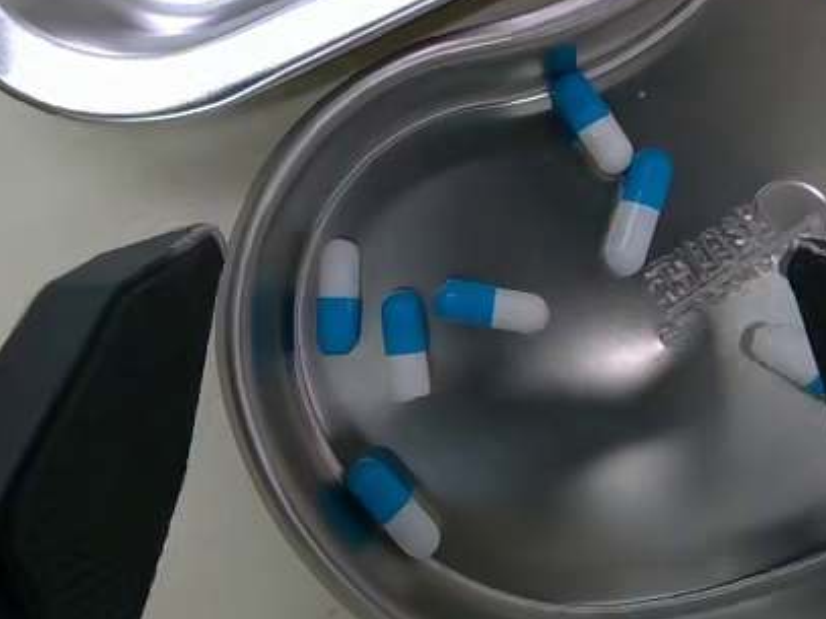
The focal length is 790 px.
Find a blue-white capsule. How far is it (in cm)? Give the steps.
Pixel: (642, 197)
Edge pixels: (617, 274), (657, 149)
Size in the image = sqrt((657 - 617)^2 + (274 - 149)^2) = 131 px
True size: about 2.4 cm
Depth = focal length * true size / size in the image = 790 * 2.4 / 131 = 14.5 cm
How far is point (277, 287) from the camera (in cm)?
13.4
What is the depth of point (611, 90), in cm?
14.9
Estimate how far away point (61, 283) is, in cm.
7.3
